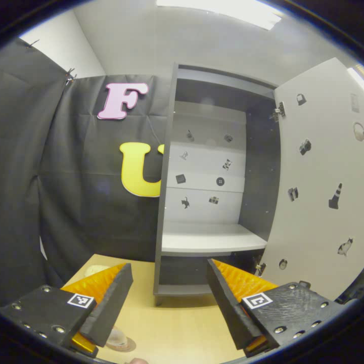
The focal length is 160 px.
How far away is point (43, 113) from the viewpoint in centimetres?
64.5

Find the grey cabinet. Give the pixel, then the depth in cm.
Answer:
[166, 167], 42.0 cm

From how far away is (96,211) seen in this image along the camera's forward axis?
0.80 metres

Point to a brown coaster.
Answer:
(128,346)

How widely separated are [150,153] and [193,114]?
337mm

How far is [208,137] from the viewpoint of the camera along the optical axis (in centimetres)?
74.8

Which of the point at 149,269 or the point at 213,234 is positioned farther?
the point at 149,269

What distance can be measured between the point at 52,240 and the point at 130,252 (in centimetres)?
54.0

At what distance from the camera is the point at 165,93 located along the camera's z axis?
93.4 cm

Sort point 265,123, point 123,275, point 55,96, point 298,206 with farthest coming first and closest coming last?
point 55,96 > point 265,123 > point 298,206 > point 123,275

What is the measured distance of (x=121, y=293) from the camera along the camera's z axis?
0.306 ft

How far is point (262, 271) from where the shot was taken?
1.456 ft

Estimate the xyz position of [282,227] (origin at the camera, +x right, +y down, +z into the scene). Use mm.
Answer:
(324, 163, 427)

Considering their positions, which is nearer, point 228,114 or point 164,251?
point 164,251

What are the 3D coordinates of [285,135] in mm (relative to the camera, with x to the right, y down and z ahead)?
(350, -175, 440)

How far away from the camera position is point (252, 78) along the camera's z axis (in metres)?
0.41

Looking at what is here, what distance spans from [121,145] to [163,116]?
0.33 meters

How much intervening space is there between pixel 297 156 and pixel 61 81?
1495 millimetres

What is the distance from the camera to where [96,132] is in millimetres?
823
